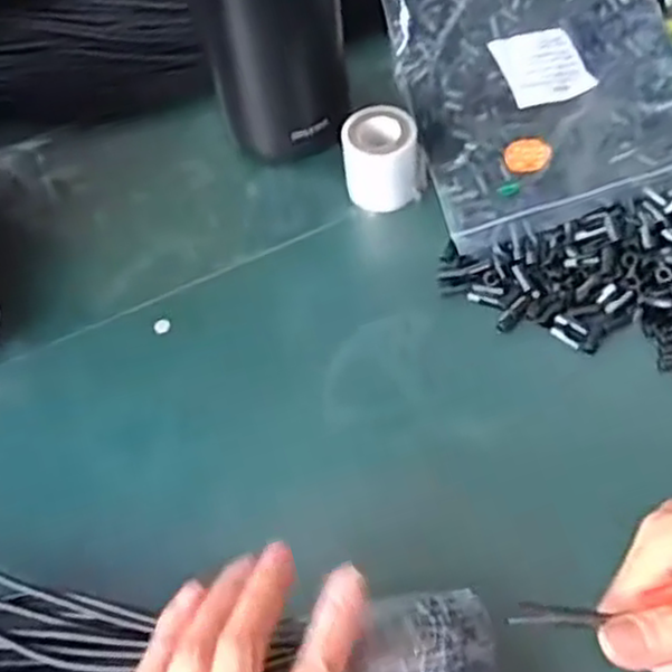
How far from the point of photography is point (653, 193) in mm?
498

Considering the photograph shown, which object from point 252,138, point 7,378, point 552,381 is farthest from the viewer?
point 252,138

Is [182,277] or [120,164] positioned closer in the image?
[182,277]

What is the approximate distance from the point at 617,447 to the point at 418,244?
6.66 inches

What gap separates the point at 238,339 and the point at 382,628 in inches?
7.89

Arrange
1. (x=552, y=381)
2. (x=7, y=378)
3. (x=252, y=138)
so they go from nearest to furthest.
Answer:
(x=552, y=381) → (x=7, y=378) → (x=252, y=138)

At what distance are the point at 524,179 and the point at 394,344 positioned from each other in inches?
5.43

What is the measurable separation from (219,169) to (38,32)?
170 mm

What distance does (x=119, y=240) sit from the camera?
53.0cm

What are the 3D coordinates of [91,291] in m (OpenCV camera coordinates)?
(-0.158, -0.030, 0.512)

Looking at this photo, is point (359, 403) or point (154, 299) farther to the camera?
point (154, 299)

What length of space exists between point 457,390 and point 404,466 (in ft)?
0.179

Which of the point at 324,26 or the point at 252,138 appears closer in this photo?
the point at 324,26

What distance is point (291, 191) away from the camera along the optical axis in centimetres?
54.6

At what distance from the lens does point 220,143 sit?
579 mm

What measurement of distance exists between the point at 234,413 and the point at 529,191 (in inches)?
9.03

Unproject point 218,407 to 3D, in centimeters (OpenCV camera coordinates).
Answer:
(-6.7, 4.0, 45.5)

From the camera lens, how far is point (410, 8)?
576 mm

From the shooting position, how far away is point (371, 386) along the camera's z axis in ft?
1.485

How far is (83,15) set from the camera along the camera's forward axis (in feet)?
1.904

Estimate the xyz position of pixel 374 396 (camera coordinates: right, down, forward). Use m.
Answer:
(0.021, 0.033, 0.449)

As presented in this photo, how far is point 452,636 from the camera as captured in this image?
341mm

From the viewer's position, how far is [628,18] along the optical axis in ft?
1.886
